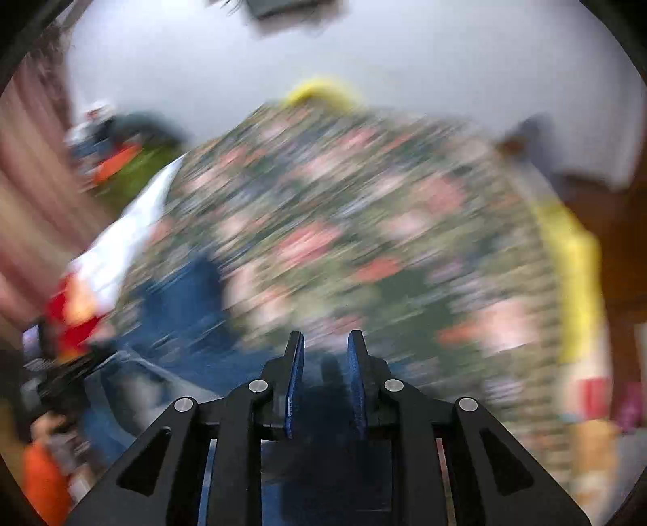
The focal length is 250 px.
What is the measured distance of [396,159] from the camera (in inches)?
13.17

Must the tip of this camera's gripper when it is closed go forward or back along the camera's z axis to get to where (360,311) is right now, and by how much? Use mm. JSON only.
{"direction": "forward", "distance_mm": 53}

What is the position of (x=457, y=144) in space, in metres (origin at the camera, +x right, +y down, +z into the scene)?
(0.201, -0.196, 0.302)

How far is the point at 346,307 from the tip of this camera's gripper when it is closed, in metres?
0.06

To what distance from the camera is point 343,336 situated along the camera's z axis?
0.571ft

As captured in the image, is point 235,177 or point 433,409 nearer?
point 433,409

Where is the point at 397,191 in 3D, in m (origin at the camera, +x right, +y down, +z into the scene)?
(0.081, -0.091, 0.259)

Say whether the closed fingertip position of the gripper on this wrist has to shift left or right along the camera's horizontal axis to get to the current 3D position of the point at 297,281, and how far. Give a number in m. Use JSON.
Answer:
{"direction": "left", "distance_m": 0.025}

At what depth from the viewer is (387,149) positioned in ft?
1.18

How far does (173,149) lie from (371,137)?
1.53 m

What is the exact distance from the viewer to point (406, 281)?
19.8 cm

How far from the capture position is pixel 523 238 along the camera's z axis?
0.21 meters

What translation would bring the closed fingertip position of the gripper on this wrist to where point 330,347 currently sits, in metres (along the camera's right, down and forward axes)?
(0.002, 0.016, 0.043)

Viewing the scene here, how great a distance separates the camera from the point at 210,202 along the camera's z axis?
418 mm

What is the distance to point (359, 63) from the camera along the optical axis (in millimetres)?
819

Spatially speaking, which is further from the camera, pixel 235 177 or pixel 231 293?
pixel 235 177

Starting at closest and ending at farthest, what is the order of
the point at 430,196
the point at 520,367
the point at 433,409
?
the point at 433,409
the point at 520,367
the point at 430,196

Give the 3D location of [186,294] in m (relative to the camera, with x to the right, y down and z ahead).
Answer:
(-0.134, 0.020, 0.213)

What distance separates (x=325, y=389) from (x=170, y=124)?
164.9 centimetres

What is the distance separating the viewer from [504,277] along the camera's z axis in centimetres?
20.0

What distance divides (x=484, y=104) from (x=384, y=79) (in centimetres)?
51.0

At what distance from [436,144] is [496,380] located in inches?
12.89

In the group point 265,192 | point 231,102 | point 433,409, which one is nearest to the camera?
point 433,409

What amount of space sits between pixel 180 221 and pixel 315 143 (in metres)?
0.30

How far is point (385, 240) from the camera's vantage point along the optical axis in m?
0.23

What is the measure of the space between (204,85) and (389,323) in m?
1.47

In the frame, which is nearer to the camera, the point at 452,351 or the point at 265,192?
the point at 452,351
